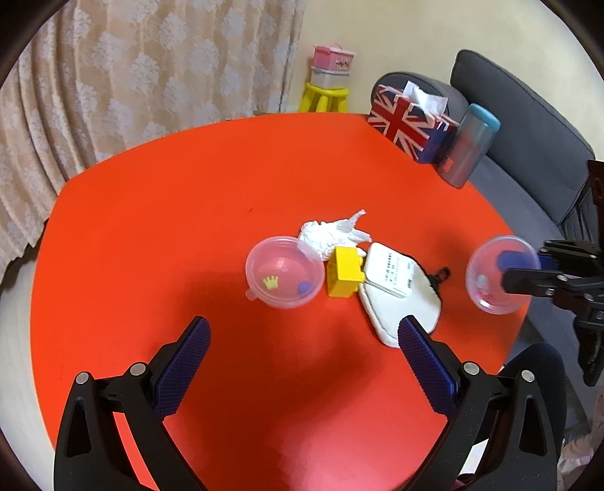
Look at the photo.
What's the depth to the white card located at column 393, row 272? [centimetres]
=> 18.8
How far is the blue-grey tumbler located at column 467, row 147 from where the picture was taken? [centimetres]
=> 28.7
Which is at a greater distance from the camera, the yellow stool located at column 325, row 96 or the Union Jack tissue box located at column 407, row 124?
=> yellow stool
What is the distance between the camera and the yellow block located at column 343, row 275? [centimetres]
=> 17.0
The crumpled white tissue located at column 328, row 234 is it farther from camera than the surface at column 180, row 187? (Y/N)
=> N
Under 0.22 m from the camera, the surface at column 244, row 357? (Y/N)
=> Y
